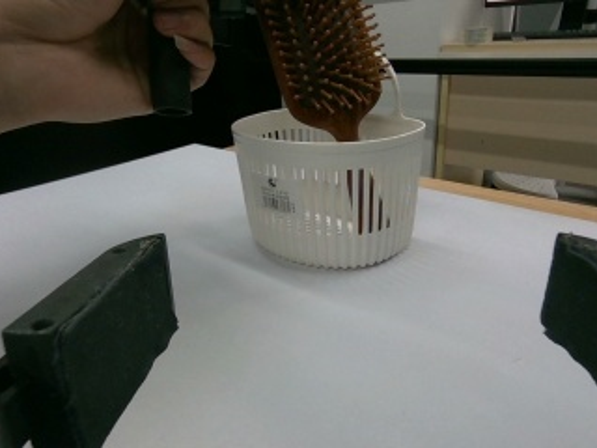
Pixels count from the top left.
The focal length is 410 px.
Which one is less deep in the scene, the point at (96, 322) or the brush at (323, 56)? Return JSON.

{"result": "point at (96, 322)"}

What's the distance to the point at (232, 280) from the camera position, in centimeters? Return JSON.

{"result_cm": 31.1}

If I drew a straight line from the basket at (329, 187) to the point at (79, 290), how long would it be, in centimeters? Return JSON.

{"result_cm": 22.2}

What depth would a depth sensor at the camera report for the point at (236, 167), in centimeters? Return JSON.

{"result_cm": 58.8}

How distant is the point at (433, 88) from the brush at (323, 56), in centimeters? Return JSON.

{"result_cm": 125.0}

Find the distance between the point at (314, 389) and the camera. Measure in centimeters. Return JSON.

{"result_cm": 20.9}

